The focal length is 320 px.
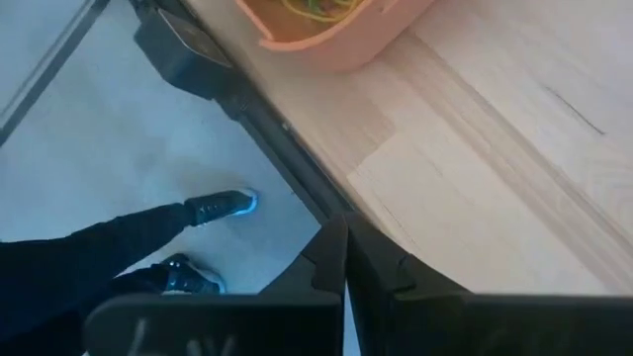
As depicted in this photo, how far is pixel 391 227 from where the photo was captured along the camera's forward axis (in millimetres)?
200

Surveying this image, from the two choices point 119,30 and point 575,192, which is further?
point 119,30

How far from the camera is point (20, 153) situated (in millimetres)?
1454

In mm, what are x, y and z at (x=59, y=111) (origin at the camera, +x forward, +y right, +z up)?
(1366, -1090, 290)

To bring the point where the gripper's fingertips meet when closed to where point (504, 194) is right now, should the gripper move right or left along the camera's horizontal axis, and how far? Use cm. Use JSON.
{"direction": "right", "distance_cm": 9.6}

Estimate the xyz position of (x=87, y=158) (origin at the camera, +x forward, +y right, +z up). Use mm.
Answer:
(1303, -926, 82)

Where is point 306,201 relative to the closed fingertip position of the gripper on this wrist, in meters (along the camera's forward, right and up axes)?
(0.108, -0.016, 0.004)

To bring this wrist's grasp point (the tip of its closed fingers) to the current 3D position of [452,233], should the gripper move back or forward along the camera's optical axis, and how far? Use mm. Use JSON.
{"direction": "forward", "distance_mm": 78}

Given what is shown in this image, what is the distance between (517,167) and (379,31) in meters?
0.106

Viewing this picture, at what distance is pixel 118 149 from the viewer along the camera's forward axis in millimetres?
1244

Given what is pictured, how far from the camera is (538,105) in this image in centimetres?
17.5

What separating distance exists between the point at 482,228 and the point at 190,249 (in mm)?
1004

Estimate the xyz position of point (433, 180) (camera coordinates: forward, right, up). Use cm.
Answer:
(19.2, 7.1, -0.1)

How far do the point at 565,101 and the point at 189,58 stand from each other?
20.9 centimetres

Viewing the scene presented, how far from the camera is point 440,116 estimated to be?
0.191 m

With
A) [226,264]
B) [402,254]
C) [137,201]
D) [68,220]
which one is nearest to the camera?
[402,254]

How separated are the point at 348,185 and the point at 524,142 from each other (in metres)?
0.102

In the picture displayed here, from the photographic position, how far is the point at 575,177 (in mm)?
168

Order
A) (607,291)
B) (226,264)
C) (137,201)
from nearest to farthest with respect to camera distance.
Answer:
(607,291) → (226,264) → (137,201)

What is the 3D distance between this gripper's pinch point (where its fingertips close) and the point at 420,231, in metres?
0.101

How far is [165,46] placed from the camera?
18.8 centimetres

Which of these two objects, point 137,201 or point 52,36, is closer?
point 137,201

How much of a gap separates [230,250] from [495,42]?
36.48 inches

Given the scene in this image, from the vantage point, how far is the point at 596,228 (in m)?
0.164

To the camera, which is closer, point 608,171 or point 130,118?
point 608,171

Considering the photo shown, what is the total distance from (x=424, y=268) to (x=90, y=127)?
5.134ft

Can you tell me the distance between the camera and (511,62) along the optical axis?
179 millimetres
